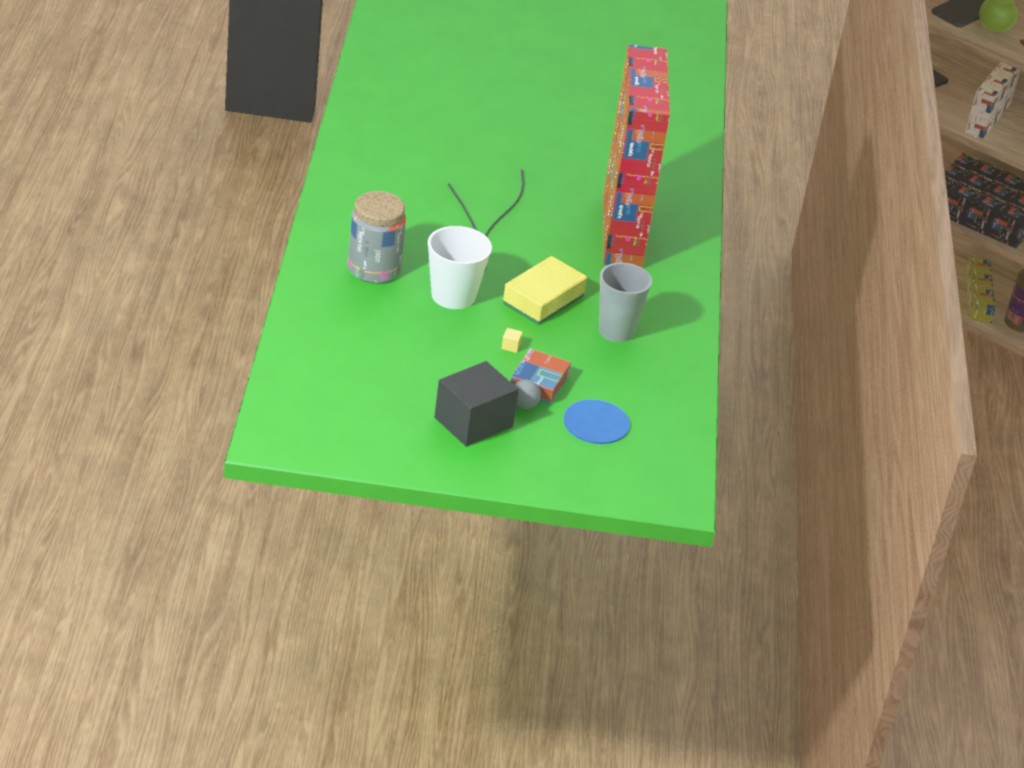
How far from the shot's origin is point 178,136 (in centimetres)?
505.8

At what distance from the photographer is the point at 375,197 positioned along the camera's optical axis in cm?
329.4

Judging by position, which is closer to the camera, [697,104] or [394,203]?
[394,203]

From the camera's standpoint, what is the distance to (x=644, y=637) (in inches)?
157.57

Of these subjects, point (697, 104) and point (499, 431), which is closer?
point (499, 431)

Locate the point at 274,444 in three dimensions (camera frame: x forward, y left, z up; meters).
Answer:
(3.026, 0.311, -0.079)

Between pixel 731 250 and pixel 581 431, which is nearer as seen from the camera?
pixel 581 431

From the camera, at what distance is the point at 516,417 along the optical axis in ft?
10.255

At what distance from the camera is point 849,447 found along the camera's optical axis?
3.773 metres

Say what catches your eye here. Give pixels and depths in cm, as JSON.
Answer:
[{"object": "coaster", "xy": [596, 421], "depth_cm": 313.2}]

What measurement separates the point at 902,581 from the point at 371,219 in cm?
89.1

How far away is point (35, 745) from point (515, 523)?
98.4cm

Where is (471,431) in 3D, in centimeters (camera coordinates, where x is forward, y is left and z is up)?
(305.3, 5.4, -6.3)

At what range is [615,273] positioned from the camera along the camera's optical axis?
327.6cm

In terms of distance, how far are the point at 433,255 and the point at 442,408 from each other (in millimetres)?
273

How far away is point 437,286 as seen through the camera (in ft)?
10.770

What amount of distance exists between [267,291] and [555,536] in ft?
2.872

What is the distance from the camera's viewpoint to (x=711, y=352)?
3.289m
